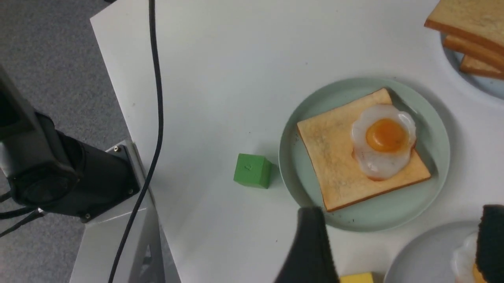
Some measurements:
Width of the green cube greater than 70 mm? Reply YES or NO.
NO
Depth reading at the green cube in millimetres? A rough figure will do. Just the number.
425
